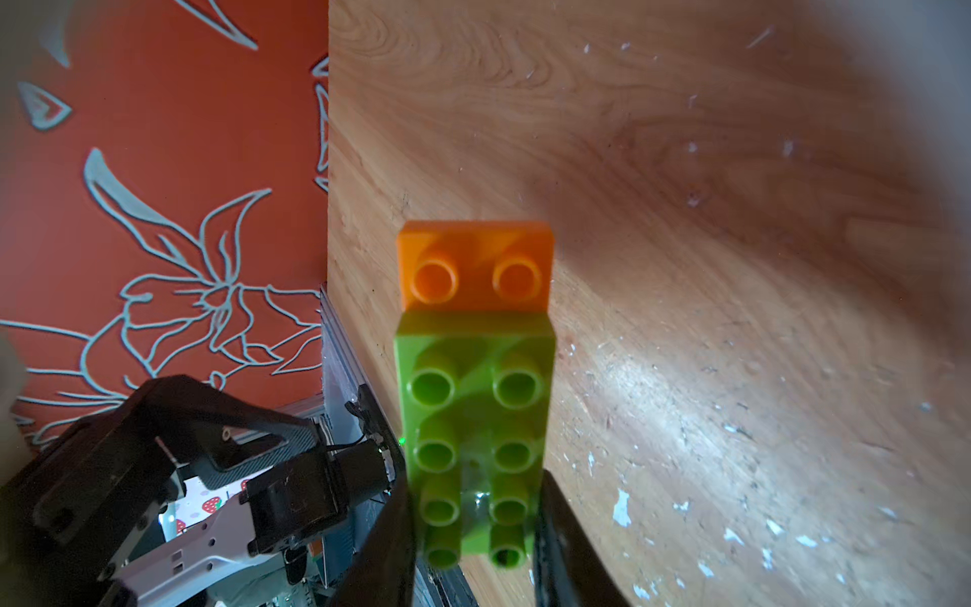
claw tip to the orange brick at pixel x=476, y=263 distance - 0.06 metres
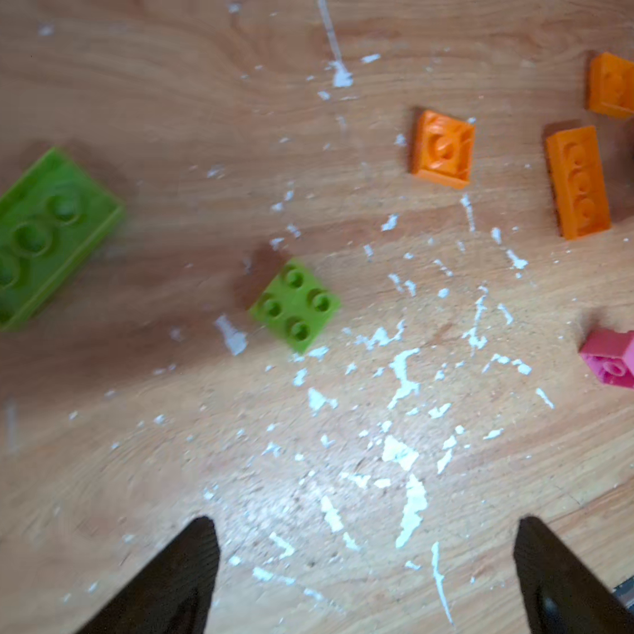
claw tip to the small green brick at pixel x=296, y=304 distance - 0.10 metres
